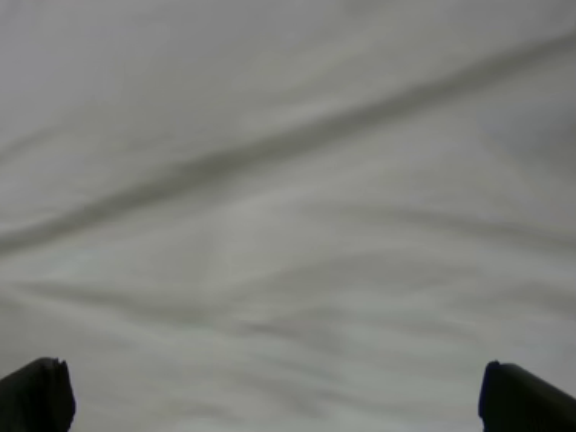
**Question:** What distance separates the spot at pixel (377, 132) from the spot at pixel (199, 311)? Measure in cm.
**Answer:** 11.6 centimetres

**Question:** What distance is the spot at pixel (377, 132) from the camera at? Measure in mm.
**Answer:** 187 millimetres

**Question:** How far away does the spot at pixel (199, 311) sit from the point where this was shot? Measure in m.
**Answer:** 0.233 metres

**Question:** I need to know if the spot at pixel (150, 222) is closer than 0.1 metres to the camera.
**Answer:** no

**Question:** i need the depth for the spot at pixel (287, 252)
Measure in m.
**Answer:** 0.212 metres

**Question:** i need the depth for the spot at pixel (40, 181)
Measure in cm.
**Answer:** 24.1 centimetres

